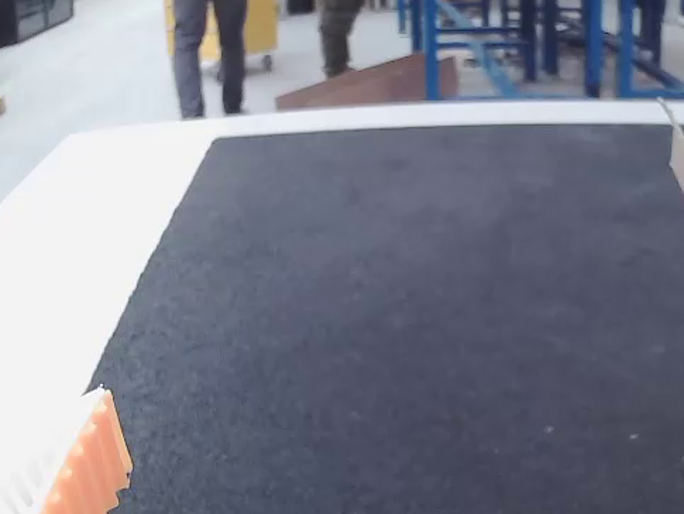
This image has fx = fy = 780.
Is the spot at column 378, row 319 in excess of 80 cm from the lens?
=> Nope.
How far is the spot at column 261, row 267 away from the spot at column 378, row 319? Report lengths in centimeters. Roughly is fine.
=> 13 cm.
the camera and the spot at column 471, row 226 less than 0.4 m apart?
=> Nope.
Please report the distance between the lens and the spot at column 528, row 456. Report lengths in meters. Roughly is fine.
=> 0.40 m.
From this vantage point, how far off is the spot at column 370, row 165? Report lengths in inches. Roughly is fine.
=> 33 in.
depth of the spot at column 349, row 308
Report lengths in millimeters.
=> 555 mm.
